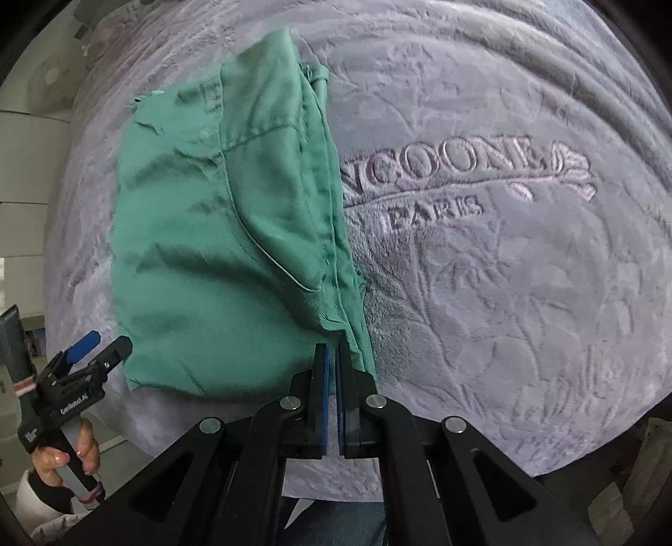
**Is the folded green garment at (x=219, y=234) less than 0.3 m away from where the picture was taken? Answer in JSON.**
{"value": true}

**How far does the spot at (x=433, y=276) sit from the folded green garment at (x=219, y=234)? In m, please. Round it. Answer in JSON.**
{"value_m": 0.13}

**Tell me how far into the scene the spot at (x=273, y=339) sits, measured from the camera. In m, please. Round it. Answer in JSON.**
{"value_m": 0.15}

